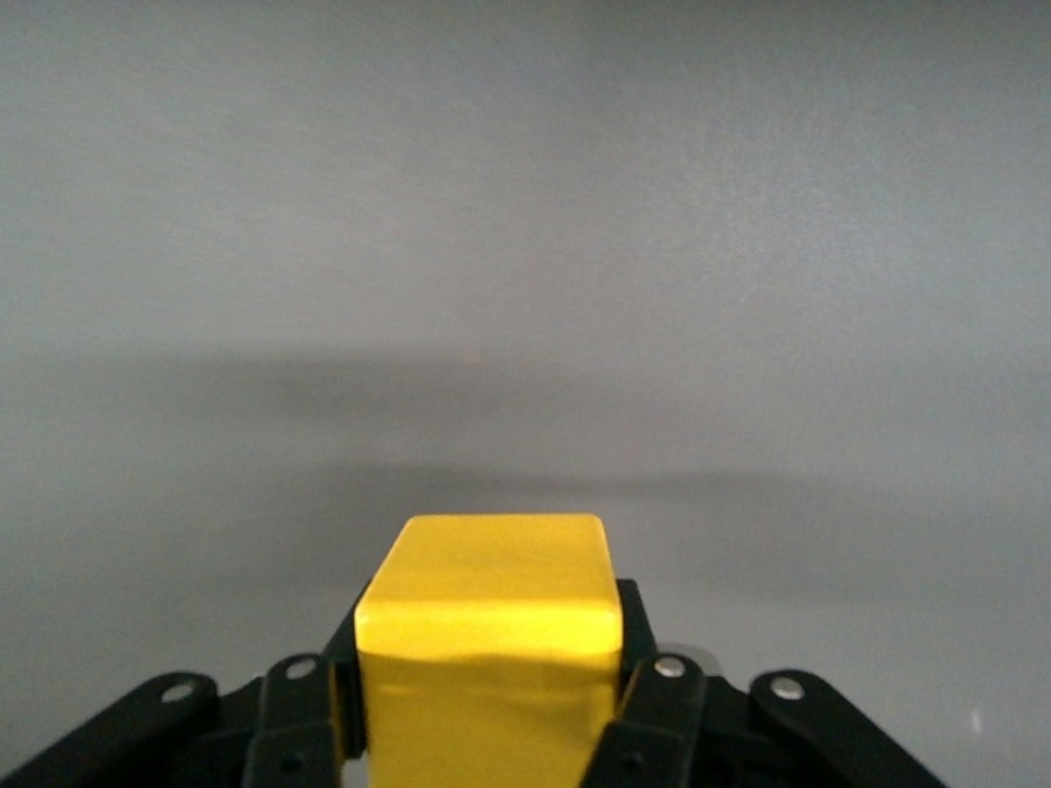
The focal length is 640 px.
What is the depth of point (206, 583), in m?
0.296
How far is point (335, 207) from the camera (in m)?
0.255
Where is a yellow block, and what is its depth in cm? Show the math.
Pixel: (486, 619)
Edges: (358, 650), (619, 650)
Span in the image = 619 - 358 = 261 px
Physical span ≈ 4.7 cm
Depth = focal length * physical span / span in the image = 640 * 4.7 / 261 = 11.5 cm
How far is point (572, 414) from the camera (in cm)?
27.0
